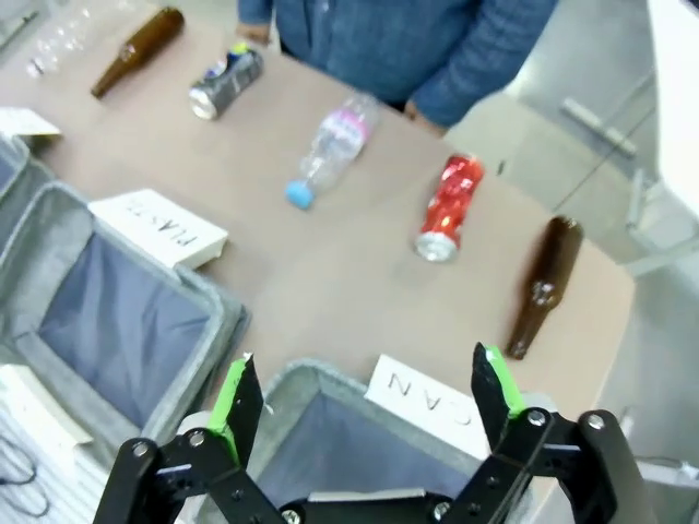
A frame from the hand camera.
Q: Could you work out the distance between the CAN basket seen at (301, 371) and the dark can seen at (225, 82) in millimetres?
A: 382
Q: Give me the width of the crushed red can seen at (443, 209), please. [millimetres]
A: 47
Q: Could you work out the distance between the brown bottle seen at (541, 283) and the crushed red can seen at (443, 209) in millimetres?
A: 147
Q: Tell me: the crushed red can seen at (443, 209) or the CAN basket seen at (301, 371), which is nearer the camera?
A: CAN basket
